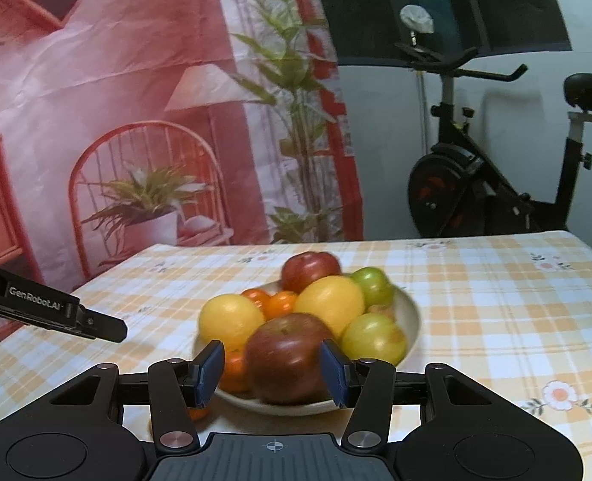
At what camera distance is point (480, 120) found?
4.104 feet

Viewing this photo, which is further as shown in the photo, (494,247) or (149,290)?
(149,290)

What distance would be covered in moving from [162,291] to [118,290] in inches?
4.10

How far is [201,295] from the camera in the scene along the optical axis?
16.09 inches

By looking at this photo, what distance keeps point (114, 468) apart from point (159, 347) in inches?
11.38

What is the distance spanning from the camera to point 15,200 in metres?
0.524

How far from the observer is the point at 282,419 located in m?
0.190

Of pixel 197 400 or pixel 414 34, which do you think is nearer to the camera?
pixel 197 400

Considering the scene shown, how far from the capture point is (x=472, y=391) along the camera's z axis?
7.0 centimetres

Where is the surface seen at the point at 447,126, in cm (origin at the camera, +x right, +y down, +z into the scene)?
(62.6, -48.0, 114.9)

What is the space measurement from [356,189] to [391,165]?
0.570m

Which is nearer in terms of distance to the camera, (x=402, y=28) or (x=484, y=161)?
(x=484, y=161)

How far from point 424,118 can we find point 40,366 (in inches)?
71.19

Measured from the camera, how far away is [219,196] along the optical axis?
2.763ft

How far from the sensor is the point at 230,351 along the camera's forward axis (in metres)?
0.225

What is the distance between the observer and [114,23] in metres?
0.576

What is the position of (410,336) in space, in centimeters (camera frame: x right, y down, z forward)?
(8.9, 7.2, 22.7)
